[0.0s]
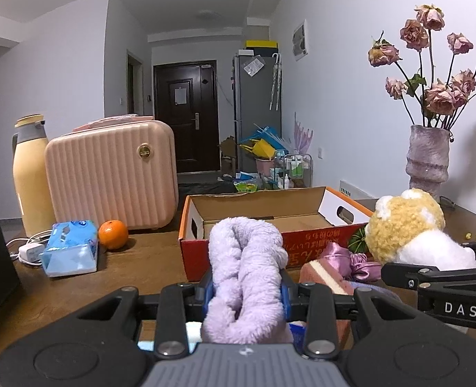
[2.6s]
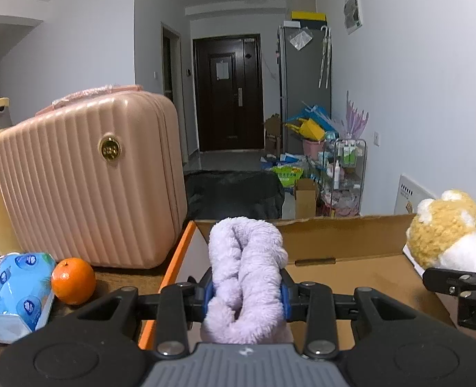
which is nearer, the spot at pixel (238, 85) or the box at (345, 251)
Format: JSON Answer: {"value": "box at (345, 251)"}
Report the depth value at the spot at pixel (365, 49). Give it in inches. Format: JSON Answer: {"value_in": 58.9}
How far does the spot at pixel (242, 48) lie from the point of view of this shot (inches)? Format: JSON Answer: {"value_in": 155.7}
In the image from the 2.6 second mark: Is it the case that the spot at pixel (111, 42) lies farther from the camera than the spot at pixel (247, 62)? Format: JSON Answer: {"value": false}
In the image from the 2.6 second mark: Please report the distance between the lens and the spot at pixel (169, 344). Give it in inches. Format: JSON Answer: {"value_in": 2.4}
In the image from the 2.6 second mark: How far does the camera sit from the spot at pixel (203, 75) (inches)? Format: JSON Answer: {"value_in": 164.5}
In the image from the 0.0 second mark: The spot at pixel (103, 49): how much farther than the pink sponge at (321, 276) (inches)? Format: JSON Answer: {"value_in": 75.5}
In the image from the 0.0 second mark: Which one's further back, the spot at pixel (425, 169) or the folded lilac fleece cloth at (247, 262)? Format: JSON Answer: {"value": "spot at pixel (425, 169)"}
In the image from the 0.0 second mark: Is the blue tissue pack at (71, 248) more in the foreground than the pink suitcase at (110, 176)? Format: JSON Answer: {"value": true}
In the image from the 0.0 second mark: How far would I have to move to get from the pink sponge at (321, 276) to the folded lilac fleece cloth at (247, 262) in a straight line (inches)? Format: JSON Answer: {"value_in": 6.3}
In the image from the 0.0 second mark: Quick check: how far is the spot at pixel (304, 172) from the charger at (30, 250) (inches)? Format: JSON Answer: {"value_in": 79.8}
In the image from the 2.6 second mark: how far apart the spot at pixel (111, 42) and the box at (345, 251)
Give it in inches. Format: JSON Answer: {"value_in": 109.1}
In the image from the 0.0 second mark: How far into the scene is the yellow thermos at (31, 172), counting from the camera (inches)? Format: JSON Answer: {"value_in": 18.5}
